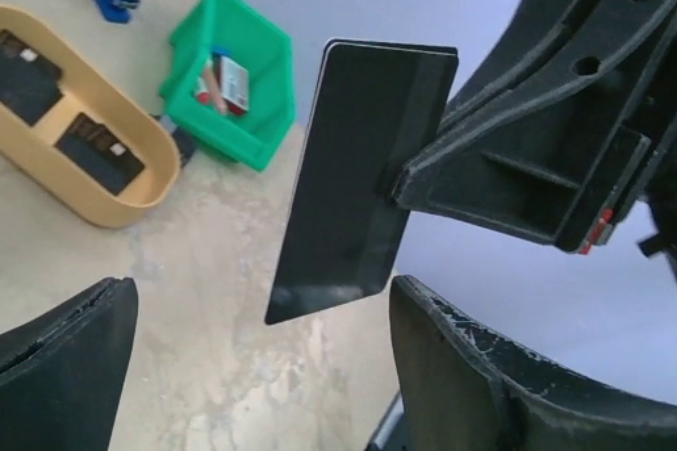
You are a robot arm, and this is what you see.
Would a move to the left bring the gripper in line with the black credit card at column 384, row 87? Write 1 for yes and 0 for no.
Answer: 0
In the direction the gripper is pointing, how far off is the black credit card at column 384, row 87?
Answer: approximately 4.4 centimetres
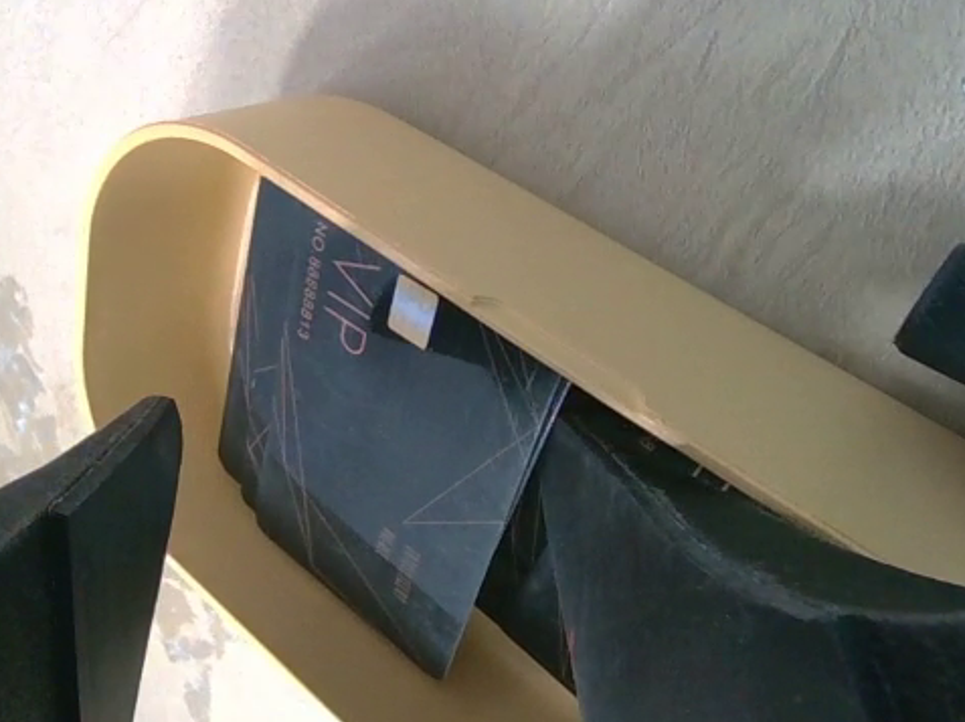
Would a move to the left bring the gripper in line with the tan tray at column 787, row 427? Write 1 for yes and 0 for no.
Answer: 0
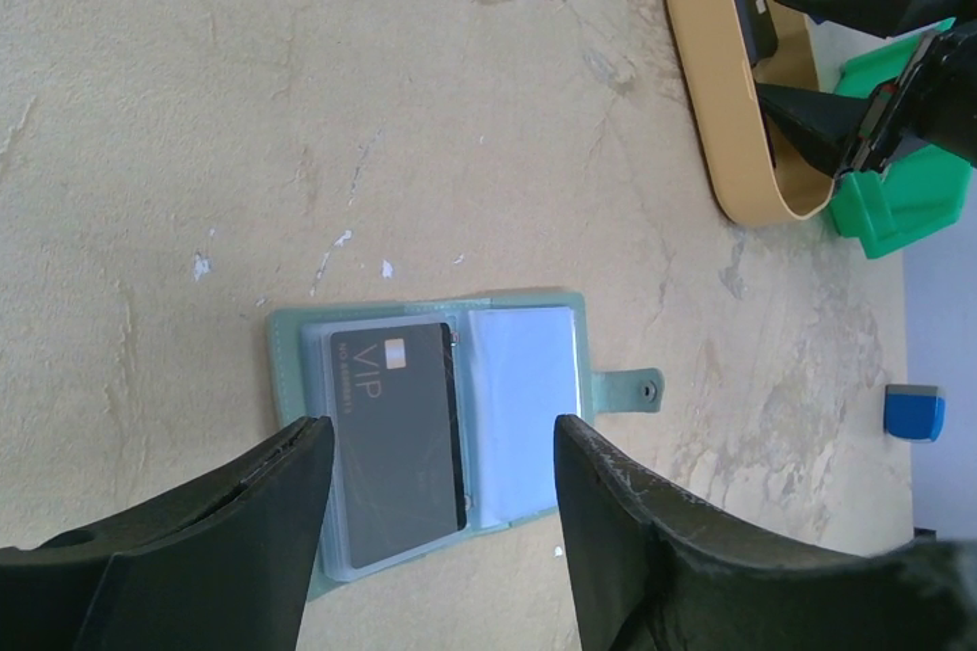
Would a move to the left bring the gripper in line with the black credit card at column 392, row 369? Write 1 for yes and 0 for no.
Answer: 1
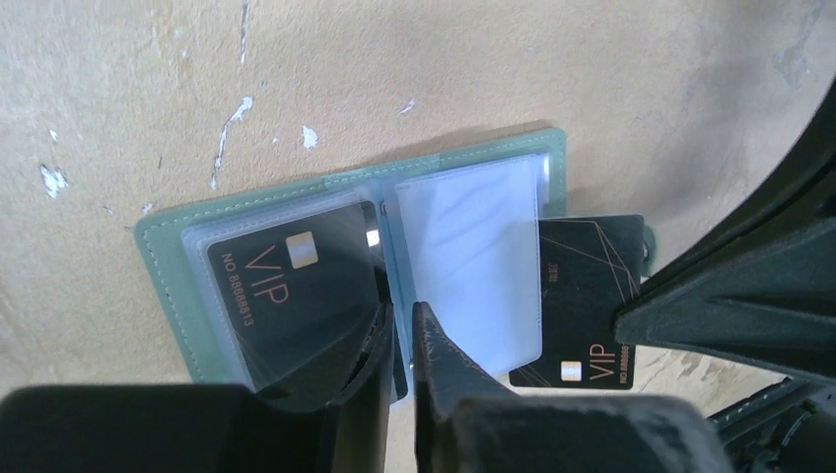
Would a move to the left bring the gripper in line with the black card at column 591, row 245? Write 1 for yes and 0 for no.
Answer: 0
